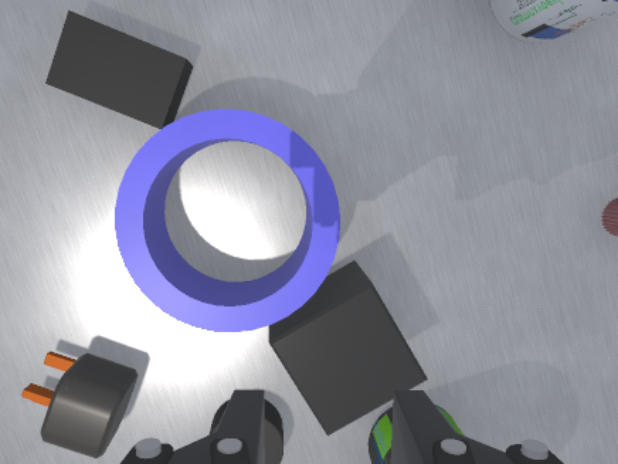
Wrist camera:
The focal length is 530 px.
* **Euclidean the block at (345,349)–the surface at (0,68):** 8.7in
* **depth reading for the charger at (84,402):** 9.8in
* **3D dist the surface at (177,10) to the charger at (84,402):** 7.8in
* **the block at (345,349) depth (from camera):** 9.6in
